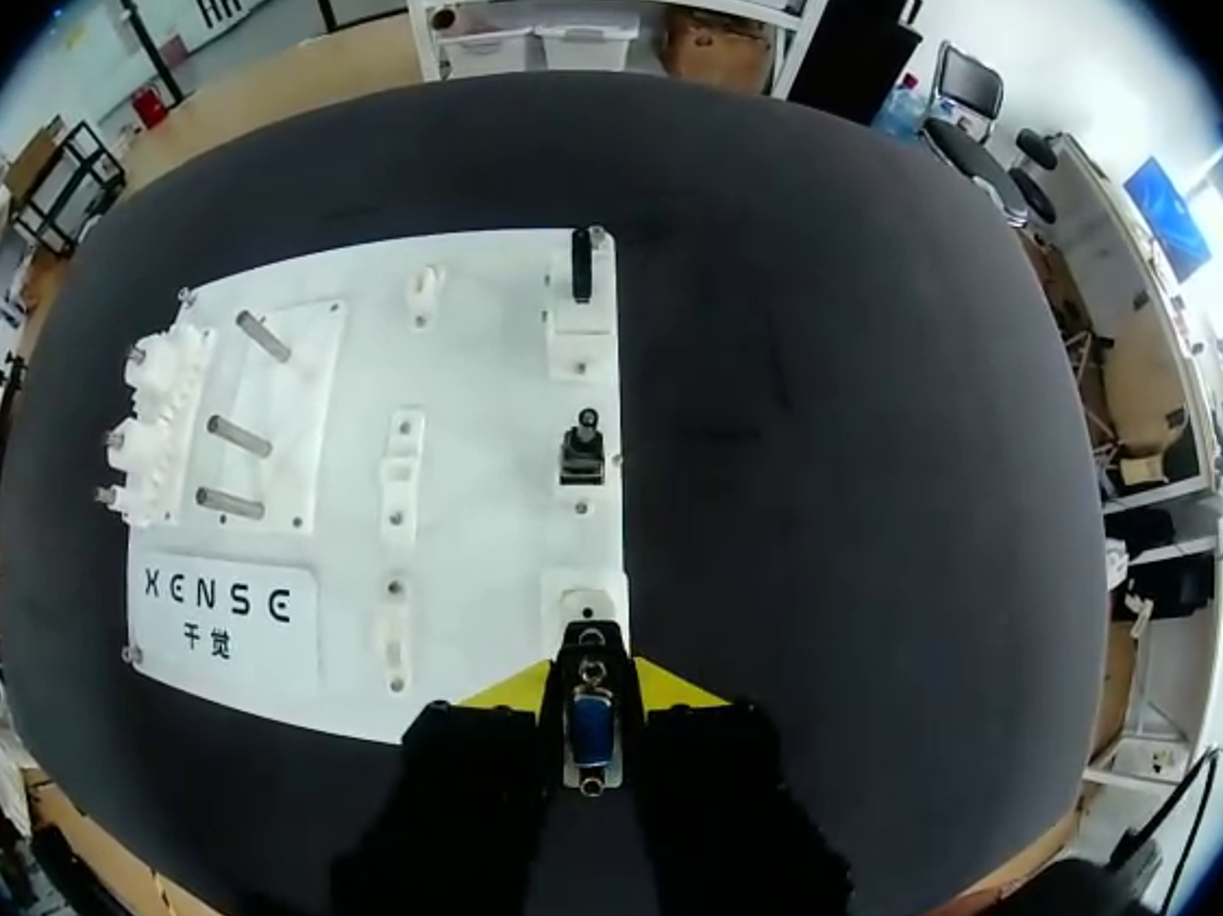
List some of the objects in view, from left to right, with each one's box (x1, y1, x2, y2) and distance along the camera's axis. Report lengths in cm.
white assembly board: [107, 228, 627, 742]; 18.3 cm
metal peg: [196, 487, 265, 520]; 14.0 cm
metal peg: [207, 416, 272, 459]; 15.4 cm
metal peg: [235, 311, 292, 363]; 15.0 cm

